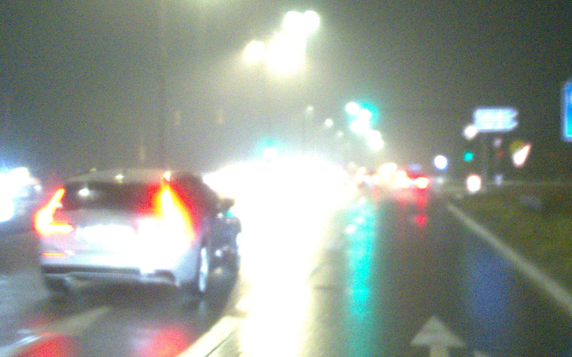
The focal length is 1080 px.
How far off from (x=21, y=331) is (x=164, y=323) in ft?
4.69

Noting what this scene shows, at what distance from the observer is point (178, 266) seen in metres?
11.2

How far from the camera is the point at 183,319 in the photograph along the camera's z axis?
1096 centimetres

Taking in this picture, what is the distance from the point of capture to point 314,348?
935 cm

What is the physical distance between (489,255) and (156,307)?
58778mm

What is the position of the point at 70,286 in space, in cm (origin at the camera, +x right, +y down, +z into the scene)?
(-225, 112, 1134)

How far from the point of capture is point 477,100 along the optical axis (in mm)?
68321

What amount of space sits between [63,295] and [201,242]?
5.59 ft

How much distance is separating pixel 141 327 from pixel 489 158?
59569mm

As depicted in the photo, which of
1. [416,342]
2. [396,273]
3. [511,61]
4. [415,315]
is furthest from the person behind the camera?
[511,61]

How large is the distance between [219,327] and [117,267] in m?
1.29

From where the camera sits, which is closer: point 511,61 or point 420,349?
point 420,349

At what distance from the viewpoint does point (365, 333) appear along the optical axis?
33.9 ft

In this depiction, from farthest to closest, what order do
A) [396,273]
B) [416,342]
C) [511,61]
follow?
1. [511,61]
2. [396,273]
3. [416,342]

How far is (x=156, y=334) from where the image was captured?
1088cm

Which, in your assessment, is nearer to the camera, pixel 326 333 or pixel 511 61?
pixel 326 333

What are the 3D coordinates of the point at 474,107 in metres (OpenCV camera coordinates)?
(11.94, -4.48, 68.44)

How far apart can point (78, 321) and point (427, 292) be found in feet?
17.0

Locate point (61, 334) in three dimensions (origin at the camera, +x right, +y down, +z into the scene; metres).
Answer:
(-2.00, 1.37, 9.66)

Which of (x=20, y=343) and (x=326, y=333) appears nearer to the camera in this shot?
(x=20, y=343)

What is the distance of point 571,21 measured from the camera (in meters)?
17.9

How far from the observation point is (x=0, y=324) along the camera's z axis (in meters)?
10.3

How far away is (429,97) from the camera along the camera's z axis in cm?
6873
